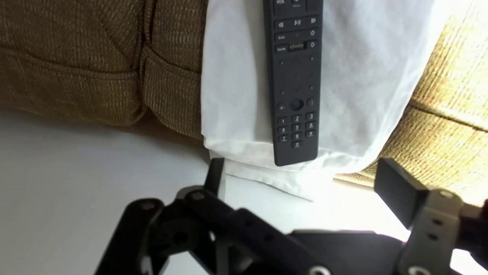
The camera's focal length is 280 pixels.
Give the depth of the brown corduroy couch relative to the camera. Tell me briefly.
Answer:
The camera is separated from the brown corduroy couch by 29.9cm.
